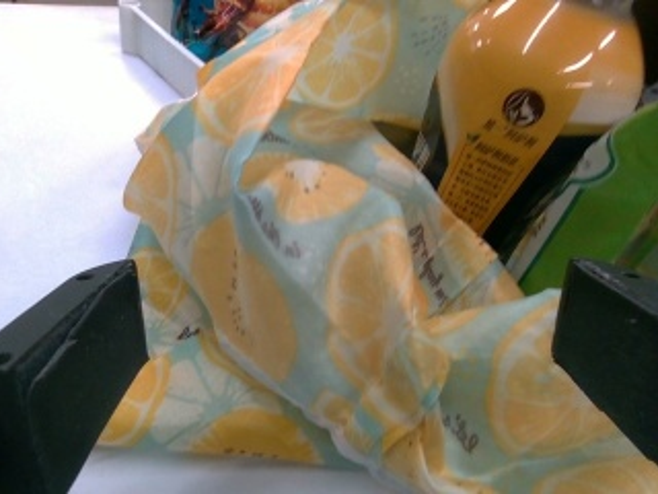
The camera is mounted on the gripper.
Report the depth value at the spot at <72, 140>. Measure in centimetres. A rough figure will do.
Looks like 25 cm.
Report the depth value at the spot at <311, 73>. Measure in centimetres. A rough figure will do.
Looks like 16 cm.
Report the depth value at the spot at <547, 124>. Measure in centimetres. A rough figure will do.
Looks like 13 cm.
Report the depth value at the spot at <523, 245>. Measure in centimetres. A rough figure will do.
Looks like 14 cm.
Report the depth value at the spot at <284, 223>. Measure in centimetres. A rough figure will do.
Looks like 10 cm.
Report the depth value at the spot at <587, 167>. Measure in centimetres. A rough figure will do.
Looks like 12 cm.
